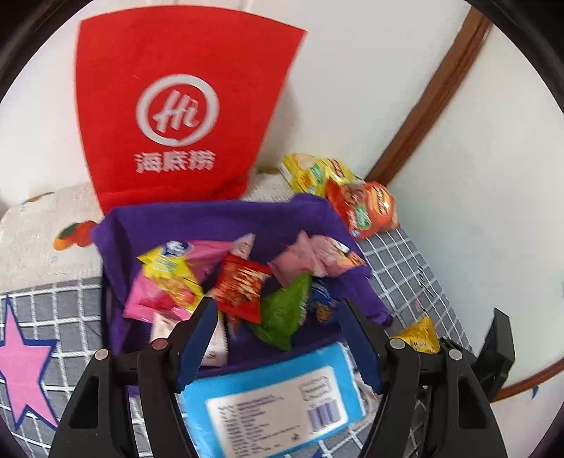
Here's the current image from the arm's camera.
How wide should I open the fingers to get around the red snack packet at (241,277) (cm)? 4.3 centimetres
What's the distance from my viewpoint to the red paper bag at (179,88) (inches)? 5.9 inches
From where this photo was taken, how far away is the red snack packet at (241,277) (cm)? 21.2 centimetres
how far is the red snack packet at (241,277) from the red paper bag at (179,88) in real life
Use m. 0.201 metres
